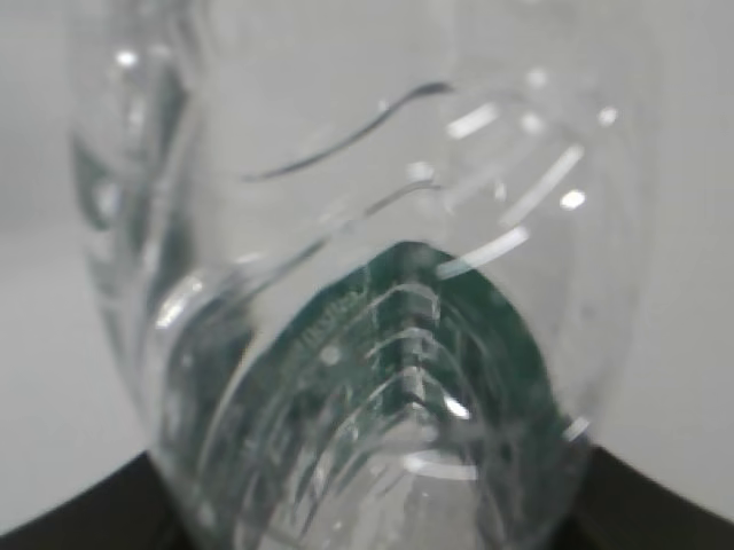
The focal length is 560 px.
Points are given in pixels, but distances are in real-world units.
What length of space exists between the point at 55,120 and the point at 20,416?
162 mm

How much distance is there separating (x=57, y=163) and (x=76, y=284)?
0.07 metres

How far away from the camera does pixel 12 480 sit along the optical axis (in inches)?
12.51

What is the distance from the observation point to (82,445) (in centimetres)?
35.3

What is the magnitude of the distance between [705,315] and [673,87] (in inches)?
5.77

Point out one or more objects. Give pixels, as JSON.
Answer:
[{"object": "Nongfu Spring water bottle", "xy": [367, 288]}]

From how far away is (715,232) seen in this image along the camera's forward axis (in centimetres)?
34.2

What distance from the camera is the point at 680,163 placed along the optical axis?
0.36 meters

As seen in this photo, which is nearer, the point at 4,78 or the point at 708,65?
the point at 4,78

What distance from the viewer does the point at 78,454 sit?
0.35 metres

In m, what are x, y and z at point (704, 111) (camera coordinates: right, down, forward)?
(0.211, -0.090, 0.357)

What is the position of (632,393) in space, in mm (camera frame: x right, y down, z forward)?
(156, 83, 338)

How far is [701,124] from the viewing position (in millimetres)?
356

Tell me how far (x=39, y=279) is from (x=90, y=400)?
9.2cm

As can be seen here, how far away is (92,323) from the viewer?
33.7cm

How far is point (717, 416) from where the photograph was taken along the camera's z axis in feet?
1.07

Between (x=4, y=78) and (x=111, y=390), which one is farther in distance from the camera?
(x=111, y=390)
